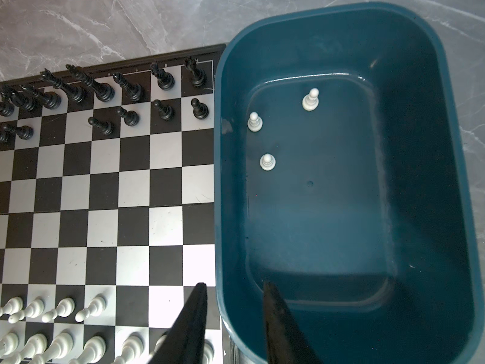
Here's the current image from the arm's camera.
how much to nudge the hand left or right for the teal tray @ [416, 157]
5.8 in right

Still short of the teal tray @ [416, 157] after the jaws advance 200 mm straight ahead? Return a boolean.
false

